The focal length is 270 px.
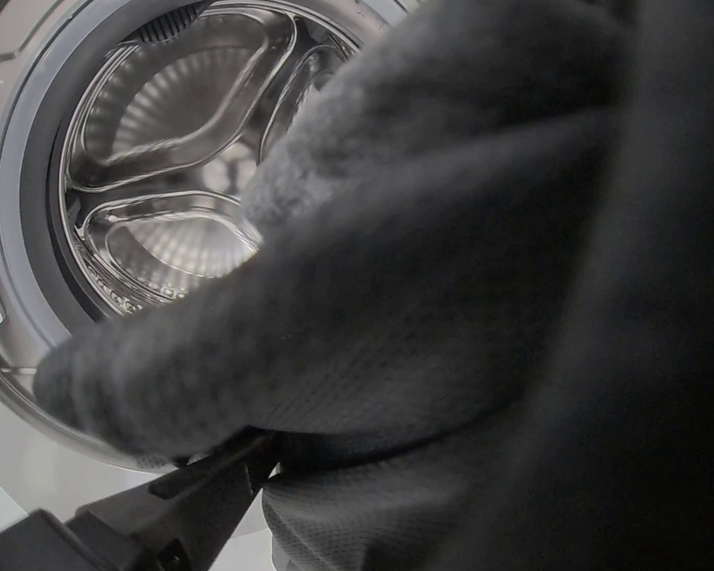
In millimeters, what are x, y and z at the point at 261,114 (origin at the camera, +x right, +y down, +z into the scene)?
(-145, -246, 349)

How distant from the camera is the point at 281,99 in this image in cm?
35.4

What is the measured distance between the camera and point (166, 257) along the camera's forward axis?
38.3 centimetres

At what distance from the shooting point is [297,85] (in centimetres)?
35.9

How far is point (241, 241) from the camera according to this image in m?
0.440

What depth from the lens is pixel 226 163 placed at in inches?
14.32

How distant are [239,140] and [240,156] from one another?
0.024 meters

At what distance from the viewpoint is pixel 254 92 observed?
332mm

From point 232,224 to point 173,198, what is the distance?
99 millimetres

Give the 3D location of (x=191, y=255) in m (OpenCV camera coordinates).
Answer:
(-0.265, -0.049, 0.402)

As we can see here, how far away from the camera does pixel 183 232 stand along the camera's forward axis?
0.389 m

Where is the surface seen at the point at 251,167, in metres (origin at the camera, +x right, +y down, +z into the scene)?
(-0.161, -0.177, 0.381)

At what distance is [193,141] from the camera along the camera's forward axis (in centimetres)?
32.5

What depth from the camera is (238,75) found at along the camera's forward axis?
12.38 inches
